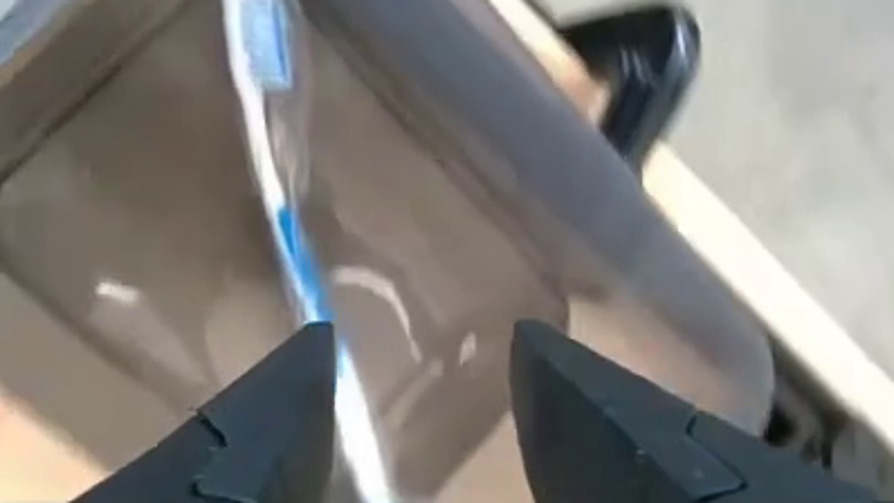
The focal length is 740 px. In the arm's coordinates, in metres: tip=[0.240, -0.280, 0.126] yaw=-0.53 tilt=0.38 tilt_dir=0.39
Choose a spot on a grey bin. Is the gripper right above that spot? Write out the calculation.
Grey bin: at (59, 263)
Spot straight below the gripper: (312, 272)
Offset right in the picture ≈ -0.075 m
Offset up in the picture ≈ 0.003 m
Picture right, in the arm's axes = (cos(yaw), sin(yaw)) = (cos(-0.53), sin(-0.53)) = (0.863, -0.506)
Picture up, in the arm's axes = (-sin(yaw), cos(yaw)) = (0.506, 0.863)
Move = offset right × picture right + offset up × picture up = -0.075 × (0.863, -0.506) + 0.003 × (0.506, 0.863) = (-0.063, 0.041) m
Goal = tip + move = (0.240, -0.280) + (-0.063, 0.041) = (0.177, -0.239) m
Length of the move = √((-0.063)² + 0.041²) = 0.075 m
Lined up (within 0.02 m)? 0.075 ≥ 0.02, so no
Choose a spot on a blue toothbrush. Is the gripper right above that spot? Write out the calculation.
Blue toothbrush: at (295, 241)
Spot straight below the gripper: (312, 272)
Offset right in the picture ≈ -0.006 m
Offset up in the picture ≈ 0.009 m
Picture right, in the arm's axes = (cos(yaw), sin(yaw)) = (cos(-0.53), sin(-0.53)) = (0.863, -0.506)
Picture up, in the arm's axes = (-sin(yaw), cos(yaw)) = (0.506, 0.863)
Move = offset right × picture right + offset up × picture up = -0.006 × (0.863, -0.506) + 0.009 × (0.506, 0.863) = (-0.001, 0.011) m
Goal = tip + move = (0.240, -0.280) + (-0.001, 0.011) = (0.239, -0.269) m
Length of the move = √((-0.001)² + 0.011²) = 0.011 m
Lined up (within 0.02 m)? 0.011 < 0.02, so yes
